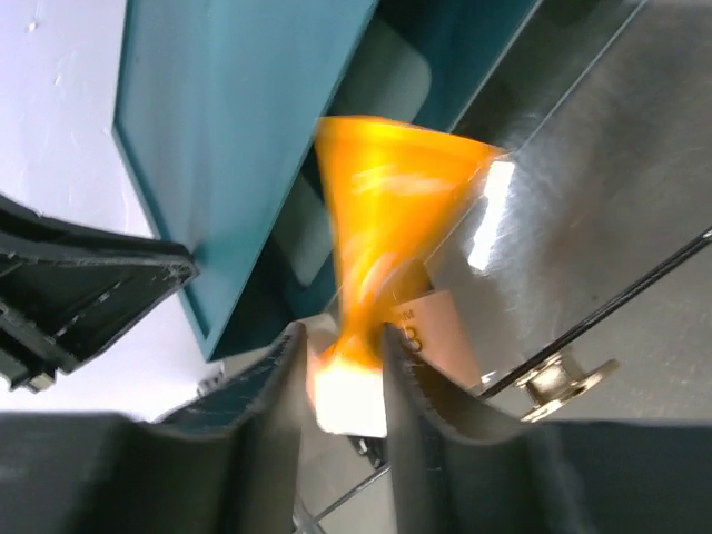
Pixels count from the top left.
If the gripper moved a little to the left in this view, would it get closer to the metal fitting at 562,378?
No
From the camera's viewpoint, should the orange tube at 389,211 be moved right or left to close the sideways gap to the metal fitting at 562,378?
Right
